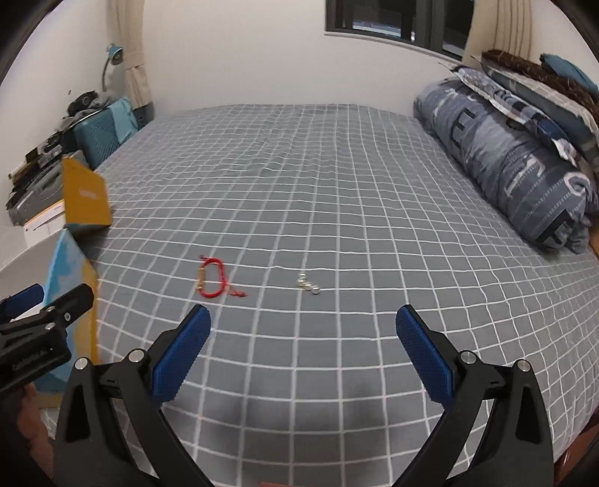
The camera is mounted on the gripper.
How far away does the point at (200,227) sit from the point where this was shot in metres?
0.403 m
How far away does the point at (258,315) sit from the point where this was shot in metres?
0.275 m
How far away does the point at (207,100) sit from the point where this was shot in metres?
0.952 m
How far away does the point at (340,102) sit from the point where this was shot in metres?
0.950 m
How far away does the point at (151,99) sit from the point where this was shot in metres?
0.905 m
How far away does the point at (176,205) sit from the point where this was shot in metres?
0.462 m
